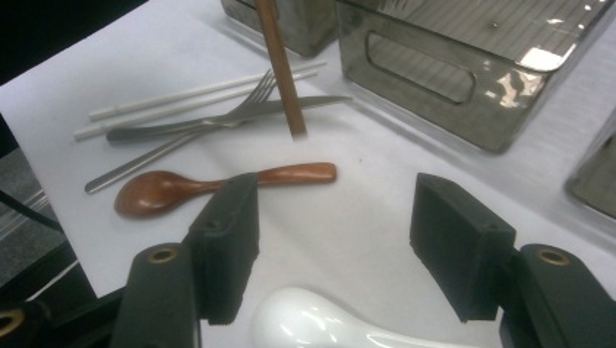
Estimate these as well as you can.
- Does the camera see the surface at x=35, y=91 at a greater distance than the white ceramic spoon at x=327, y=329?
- Yes
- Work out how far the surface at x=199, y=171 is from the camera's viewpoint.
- The estimated depth of the surface at x=199, y=171 from the camera is 26.3cm.
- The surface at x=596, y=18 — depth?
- The surface at x=596, y=18 has a depth from the camera of 17.3cm.
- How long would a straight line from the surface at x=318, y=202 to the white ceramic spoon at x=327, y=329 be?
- Between the surface at x=318, y=202 and the white ceramic spoon at x=327, y=329, the distance is 8.5cm.
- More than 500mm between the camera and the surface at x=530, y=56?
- No
